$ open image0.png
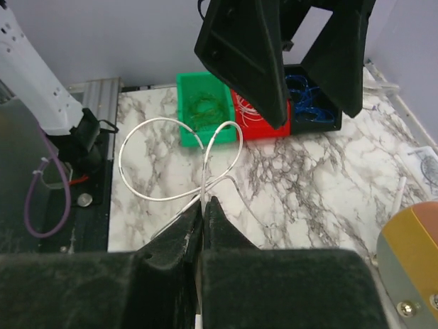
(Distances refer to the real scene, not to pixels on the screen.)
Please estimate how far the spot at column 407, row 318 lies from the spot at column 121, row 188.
Approximately 54.9 cm.
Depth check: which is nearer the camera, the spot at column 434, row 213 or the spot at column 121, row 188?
The spot at column 434, row 213.
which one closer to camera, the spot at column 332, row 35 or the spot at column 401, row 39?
The spot at column 332, row 35.
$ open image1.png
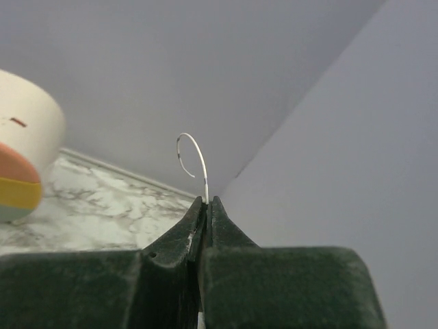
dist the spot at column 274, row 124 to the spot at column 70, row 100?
Approximately 49.3 cm.
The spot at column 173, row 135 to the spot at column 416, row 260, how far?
Approximately 55.8 cm.
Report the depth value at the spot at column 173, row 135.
Approximately 69.7 cm.
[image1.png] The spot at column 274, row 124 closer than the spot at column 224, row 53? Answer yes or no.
No.
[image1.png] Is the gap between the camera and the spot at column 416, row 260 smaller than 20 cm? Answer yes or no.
No.
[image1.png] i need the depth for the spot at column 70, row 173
Approximately 69.1 cm.
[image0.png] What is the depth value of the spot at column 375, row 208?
Approximately 55.2 cm.
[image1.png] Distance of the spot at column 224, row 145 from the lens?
Approximately 72.0 cm.
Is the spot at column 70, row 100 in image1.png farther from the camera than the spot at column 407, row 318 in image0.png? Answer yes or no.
Yes.
